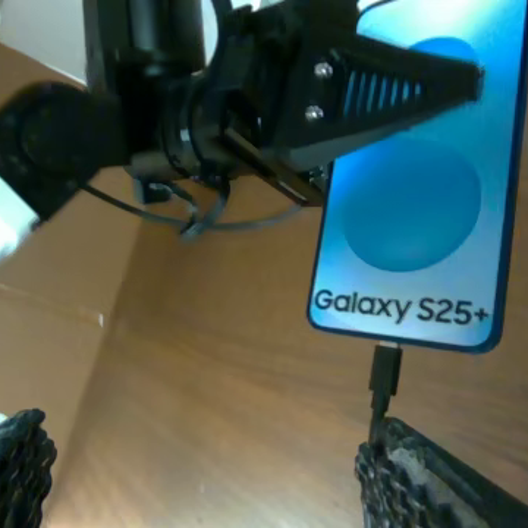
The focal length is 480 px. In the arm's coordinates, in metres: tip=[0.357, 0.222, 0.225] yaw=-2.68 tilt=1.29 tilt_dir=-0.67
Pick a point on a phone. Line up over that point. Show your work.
Phone: at (418, 211)
Going straight down, the gripper lands: right of the image
Offset right in the image ≈ 0.011 m (as if seen from straight overhead; perspective puts the point's pixel left of the landing spot)
Offset up in the image ≈ 0.098 m
Image right, in the arm's axes = (cos(yaw), sin(yaw)) = (cos(-2.68), sin(-2.68)) = (-0.895, -0.445)
Image up, in the arm's axes = (-sin(yaw), cos(yaw)) = (0.445, -0.895)
Move = offset right × image right + offset up × image up = 0.011 × (-0.895, -0.445) + 0.098 × (0.445, -0.895) = (0.034, -0.093) m
Goal = tip + move = (0.357, 0.222) + (0.034, -0.093) = (0.391, 0.129) m
Distance to move = √(0.034² + (-0.093)²) = 0.099 m
Lined up before moving (within 0.02 m)? 0.099 ≥ 0.02, so no
